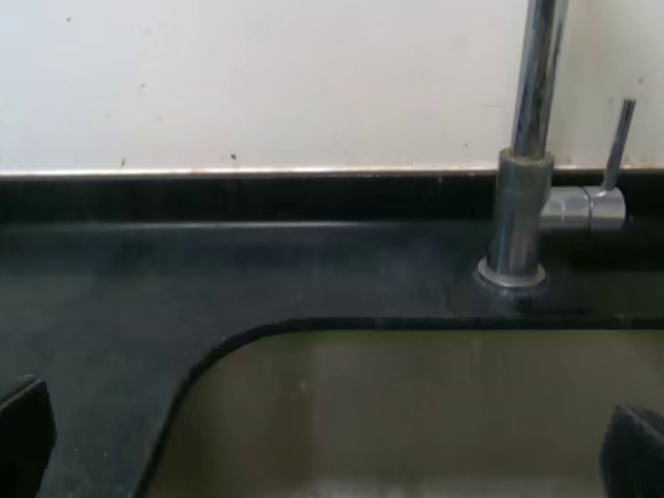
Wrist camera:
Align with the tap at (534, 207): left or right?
right
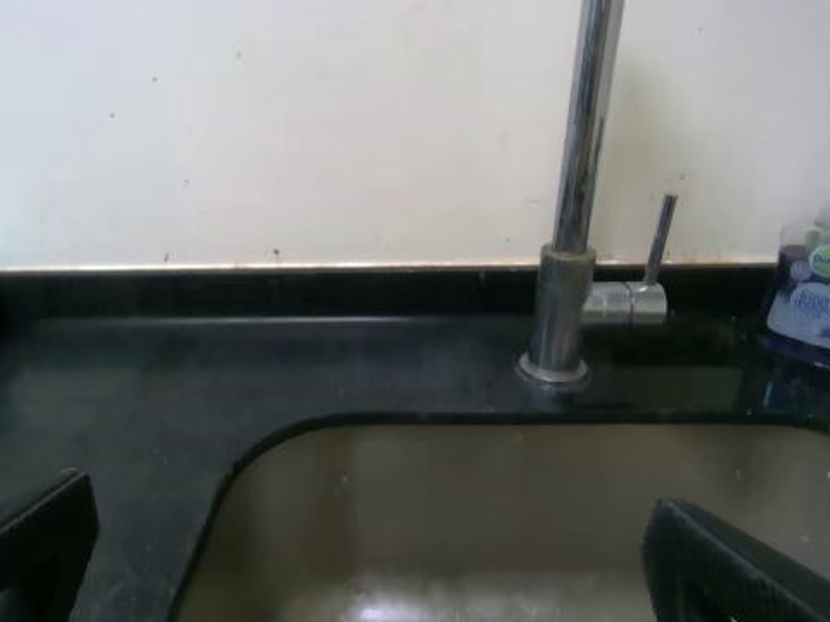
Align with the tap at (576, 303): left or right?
right
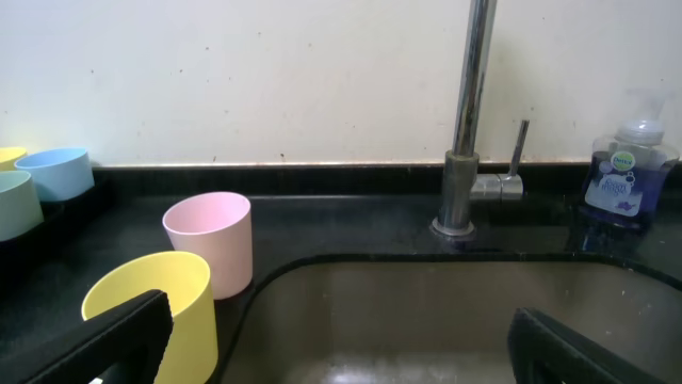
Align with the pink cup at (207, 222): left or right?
left
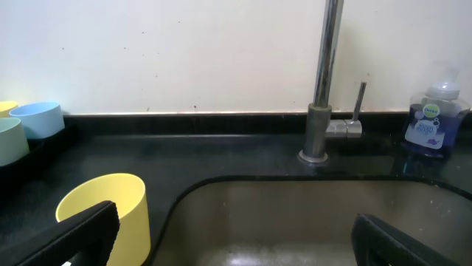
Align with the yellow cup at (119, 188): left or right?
left
